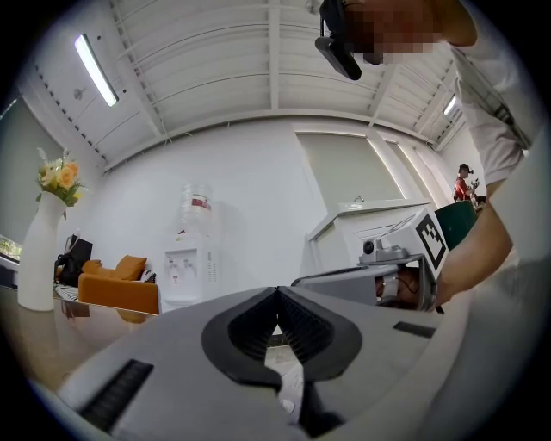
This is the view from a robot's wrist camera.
Find how much deeper pixel (337, 181) is than pixel (259, 201) in this image. 0.30 m.
Say how much deeper pixel (298, 186) sits than pixel (386, 251). 1.15 m.
What's the z-distance of pixel (237, 203) from the camera? 1.19 m.
